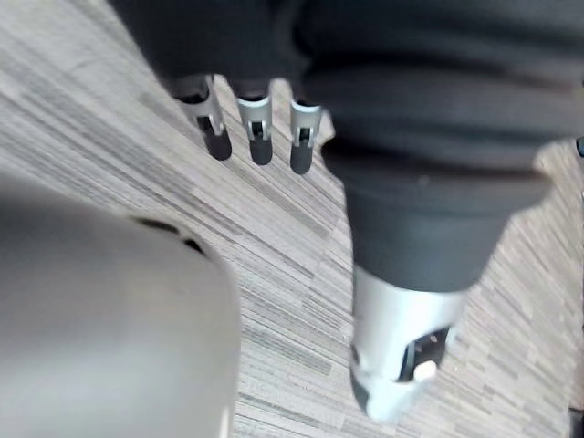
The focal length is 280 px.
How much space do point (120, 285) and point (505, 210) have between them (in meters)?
0.157

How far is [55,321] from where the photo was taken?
0.354ft

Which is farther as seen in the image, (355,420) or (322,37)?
(355,420)

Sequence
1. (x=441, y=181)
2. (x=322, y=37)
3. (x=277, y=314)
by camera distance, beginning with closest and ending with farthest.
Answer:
(x=441, y=181) → (x=322, y=37) → (x=277, y=314)

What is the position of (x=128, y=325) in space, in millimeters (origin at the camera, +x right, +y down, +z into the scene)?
(-78, 44, 126)

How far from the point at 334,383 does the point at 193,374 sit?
55.4cm

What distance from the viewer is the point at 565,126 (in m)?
0.080

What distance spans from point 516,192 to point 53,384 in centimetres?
16.4

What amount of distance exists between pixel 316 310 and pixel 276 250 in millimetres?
166

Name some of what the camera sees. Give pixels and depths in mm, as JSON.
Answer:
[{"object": "grey plank floor", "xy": [273, 229], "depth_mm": 622}]

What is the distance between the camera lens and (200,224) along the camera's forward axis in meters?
0.552

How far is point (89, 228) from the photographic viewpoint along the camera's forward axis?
0.468 feet

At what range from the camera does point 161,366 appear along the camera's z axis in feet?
0.440

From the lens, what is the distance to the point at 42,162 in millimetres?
458

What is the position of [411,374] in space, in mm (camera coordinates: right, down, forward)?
(35, 45, 86)

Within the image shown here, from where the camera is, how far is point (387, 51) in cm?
7.4

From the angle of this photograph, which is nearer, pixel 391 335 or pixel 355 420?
pixel 391 335

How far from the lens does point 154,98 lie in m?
0.561
